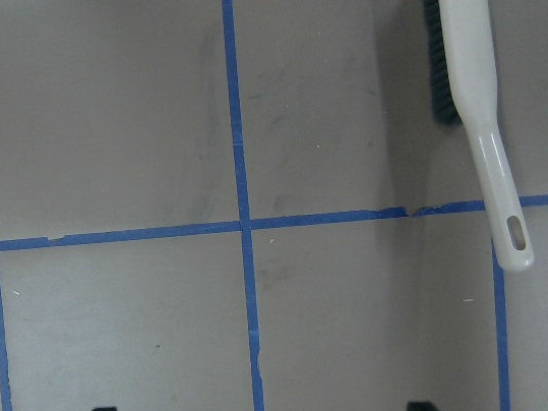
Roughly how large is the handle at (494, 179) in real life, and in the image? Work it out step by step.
Physical span ≈ 11.9 cm
Edge pixels: (481, 127), (519, 269)
Apparent span = √((519 − 481)² + (269 − 127)²) = 147 px
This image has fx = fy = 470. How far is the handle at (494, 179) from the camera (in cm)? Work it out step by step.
Depth = focal length × physical span / apparent span = 470 × 11.9 / 147 = 38.0 cm
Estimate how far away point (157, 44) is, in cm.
44.2
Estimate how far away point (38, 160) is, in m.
0.447
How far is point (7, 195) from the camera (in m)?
0.448
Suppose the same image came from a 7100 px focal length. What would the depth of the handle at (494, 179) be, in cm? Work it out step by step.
Depth = focal length × physical span / apparent span = 7100 × 11.9 / 147 = 574.8 cm
